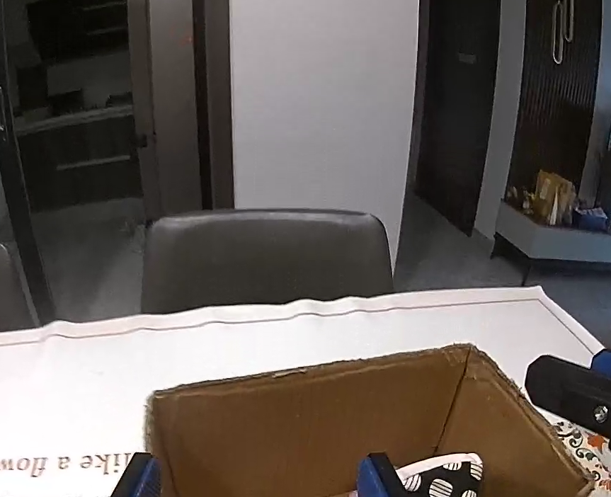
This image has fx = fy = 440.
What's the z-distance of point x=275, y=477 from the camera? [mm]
~286 mm
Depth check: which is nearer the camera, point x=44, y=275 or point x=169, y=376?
Point x=169, y=376
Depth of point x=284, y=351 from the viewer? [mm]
~508 mm
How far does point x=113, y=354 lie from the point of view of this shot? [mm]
~485 mm
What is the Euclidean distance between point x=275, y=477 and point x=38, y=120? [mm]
~3336 mm
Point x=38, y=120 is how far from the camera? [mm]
~2735 mm
